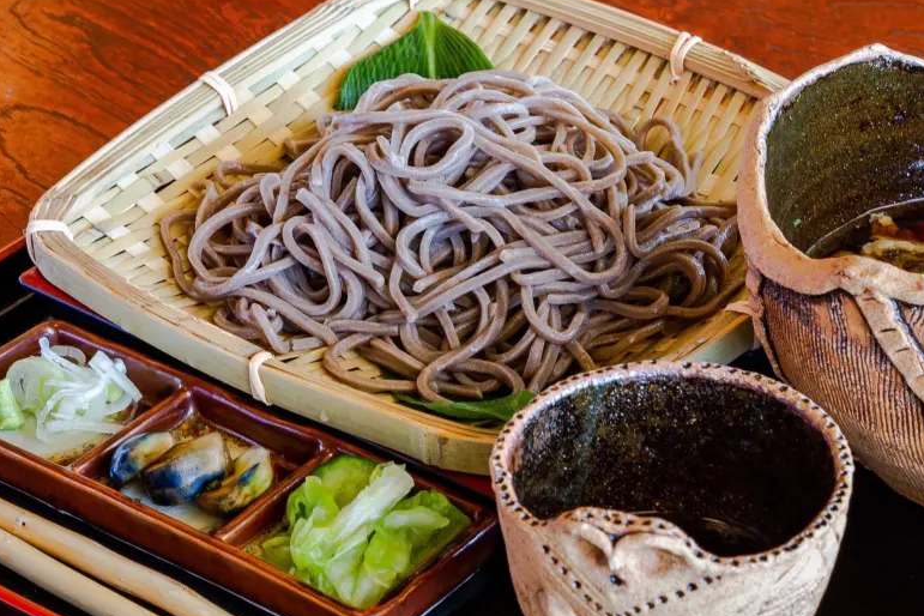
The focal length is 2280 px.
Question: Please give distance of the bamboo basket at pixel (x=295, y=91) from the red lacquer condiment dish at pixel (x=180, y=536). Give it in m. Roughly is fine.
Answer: That's roughly 0.23 m.

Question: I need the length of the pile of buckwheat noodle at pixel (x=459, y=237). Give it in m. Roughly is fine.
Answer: around 0.18 m

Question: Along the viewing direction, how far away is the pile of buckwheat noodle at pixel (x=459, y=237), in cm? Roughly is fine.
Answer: Approximately 72 cm.

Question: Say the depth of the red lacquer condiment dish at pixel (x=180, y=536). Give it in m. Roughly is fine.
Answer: The camera is 0.60 m from the red lacquer condiment dish at pixel (x=180, y=536).

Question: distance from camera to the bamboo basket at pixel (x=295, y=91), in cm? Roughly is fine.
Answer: Maybe 77 cm.

